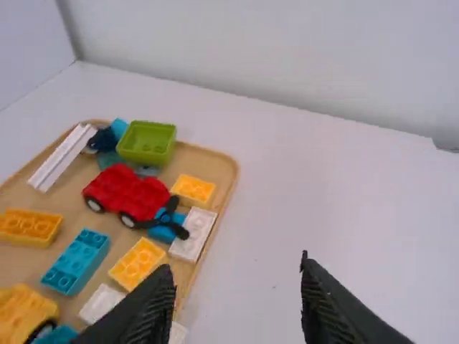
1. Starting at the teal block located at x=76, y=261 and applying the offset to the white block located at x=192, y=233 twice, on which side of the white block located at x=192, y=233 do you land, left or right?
right
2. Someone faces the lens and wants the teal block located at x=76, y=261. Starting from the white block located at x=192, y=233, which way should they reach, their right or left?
right
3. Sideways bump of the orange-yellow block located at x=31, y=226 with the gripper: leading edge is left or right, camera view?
left
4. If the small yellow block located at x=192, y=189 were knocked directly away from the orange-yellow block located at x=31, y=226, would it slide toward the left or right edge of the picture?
right
